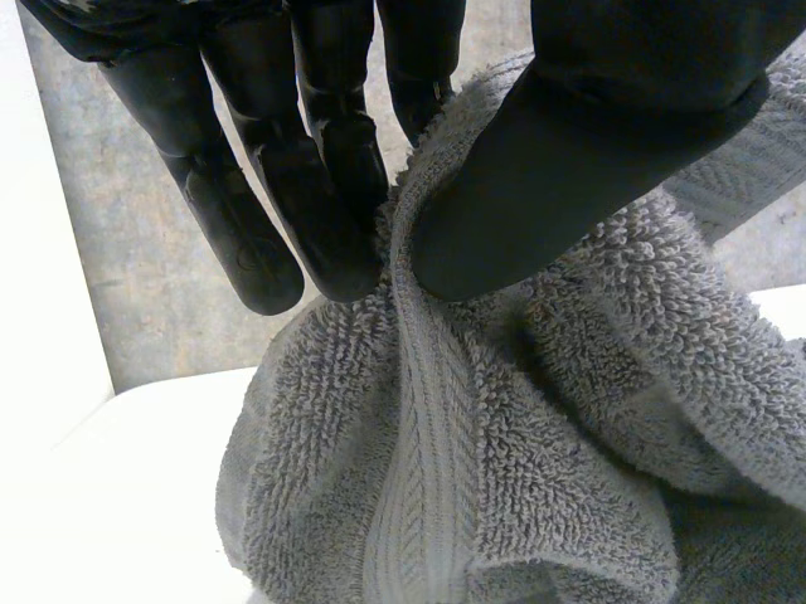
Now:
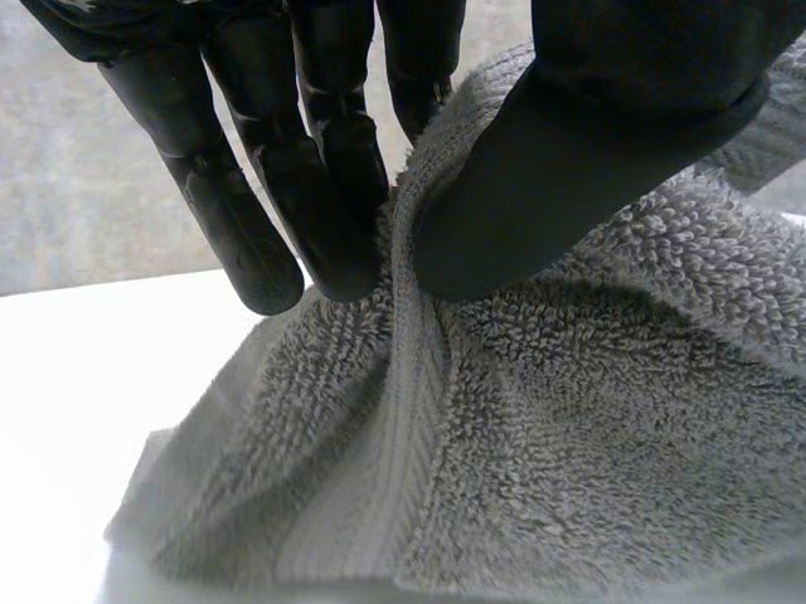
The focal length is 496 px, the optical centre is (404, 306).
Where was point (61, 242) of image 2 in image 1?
[199, 332]
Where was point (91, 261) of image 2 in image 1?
[223, 349]
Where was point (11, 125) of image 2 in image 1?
[167, 233]
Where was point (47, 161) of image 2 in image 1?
[192, 262]
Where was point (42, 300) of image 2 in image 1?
[181, 387]
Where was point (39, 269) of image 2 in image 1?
[180, 358]
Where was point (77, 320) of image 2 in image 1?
[213, 408]
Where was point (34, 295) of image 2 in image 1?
[175, 381]
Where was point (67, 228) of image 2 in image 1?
[205, 320]
